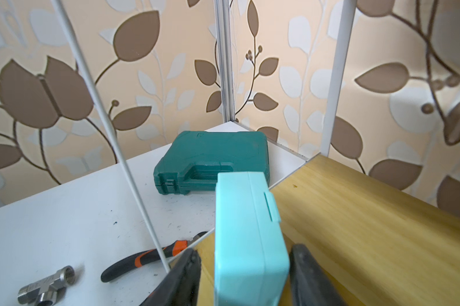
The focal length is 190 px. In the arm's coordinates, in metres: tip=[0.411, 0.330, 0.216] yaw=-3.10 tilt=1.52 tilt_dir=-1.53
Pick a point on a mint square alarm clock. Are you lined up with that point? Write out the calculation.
Mint square alarm clock: pixel (247, 243)
Going straight down, the gripper lands at: (242, 259)
Offset right in the picture ≈ 0.003 m
Offset up in the picture ≈ -0.004 m
Picture right, in the arm's axes = (cos(yaw), sin(yaw)) = (cos(-3.10), sin(-3.10)) = (-0.999, -0.042)
Picture up, in the arm's axes = (-sin(yaw), cos(yaw)) = (0.042, -0.999)
Move = offset right × picture right + offset up × picture up = 0.003 × (-0.999, -0.042) + (-0.004) × (0.042, -0.999) = (-0.003, 0.004) m
Goal = tip + move = (0.411, 0.330) + (-0.003, 0.004) = (0.408, 0.334) m
Length of the move = √((-0.003)² + 0.004²) = 0.005 m
Lined up (within 0.02 m)? 0.005 < 0.02, so yes
